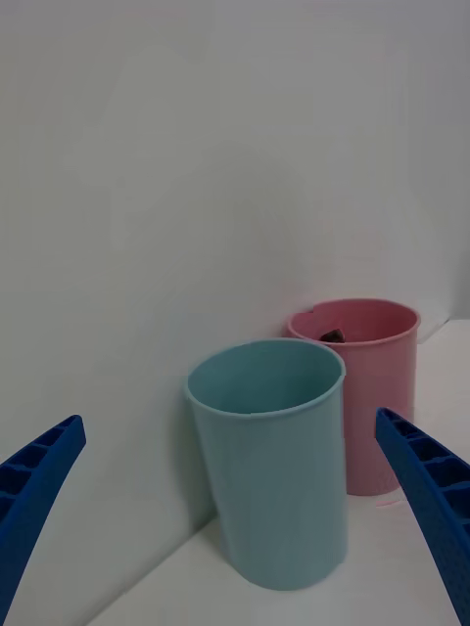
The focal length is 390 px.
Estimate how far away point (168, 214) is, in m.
0.395
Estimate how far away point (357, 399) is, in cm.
44.8
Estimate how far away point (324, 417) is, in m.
0.348
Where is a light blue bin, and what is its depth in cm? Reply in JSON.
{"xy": [271, 433], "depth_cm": 33.1}
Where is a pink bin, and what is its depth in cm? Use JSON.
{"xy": [379, 353], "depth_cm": 42.9}
